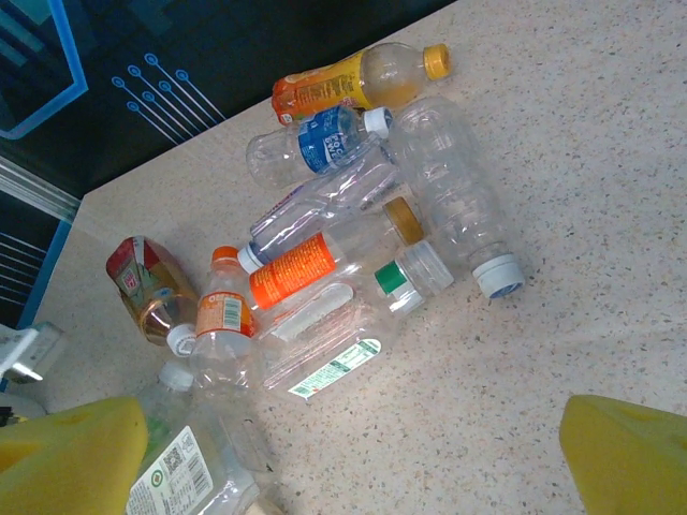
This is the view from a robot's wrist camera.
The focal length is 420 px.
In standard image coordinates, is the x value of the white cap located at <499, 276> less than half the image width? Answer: no
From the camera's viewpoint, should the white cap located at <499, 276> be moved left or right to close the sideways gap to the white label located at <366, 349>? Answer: left
